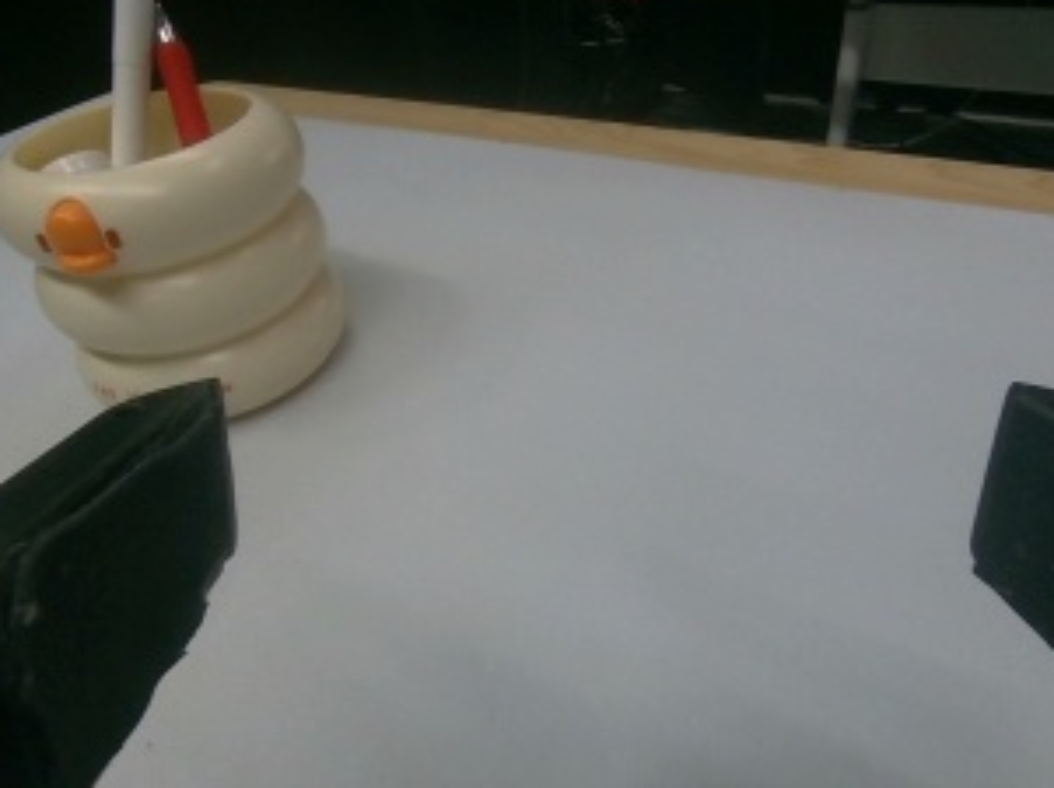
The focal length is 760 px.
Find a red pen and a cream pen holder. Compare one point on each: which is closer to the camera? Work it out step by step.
Red pen: at (173, 54), depth ≈ 26.6 cm
Cream pen holder: at (173, 243), depth ≈ 23.3 cm
Comparison: 23.3 < 26.6
Closer: cream pen holder
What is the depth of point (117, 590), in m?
0.065
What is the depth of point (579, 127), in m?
0.532
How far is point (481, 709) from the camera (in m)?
0.188
